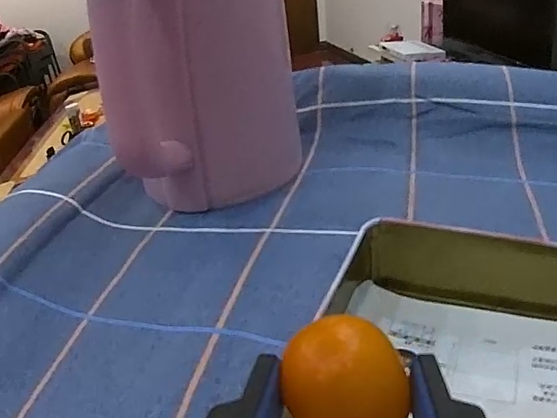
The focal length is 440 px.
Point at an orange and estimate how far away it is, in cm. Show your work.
Pixel: (344, 379)
Edge pixels: (290, 411), (399, 357)
Span in pixels = √((399 − 290)² + (411 − 357)²) = 122 px
Physical span ≈ 3.2 cm
Distance = focal length × physical span ÷ span in pixels = 440 × 3.2 ÷ 122 = 11.5 cm
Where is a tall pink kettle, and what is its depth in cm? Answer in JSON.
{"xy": [186, 12], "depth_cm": 23.4}
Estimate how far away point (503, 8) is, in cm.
152.1
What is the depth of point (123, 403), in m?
0.179
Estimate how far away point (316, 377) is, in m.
0.107
